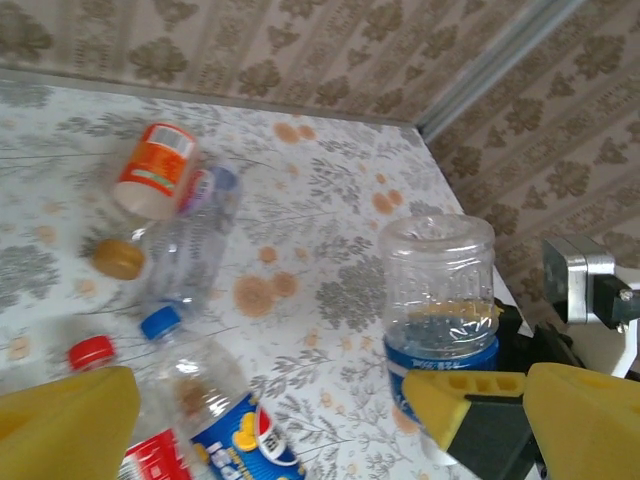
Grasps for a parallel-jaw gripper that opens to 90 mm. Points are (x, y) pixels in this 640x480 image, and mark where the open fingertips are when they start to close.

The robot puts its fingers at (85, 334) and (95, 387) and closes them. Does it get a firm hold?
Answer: Yes

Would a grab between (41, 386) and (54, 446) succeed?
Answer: No

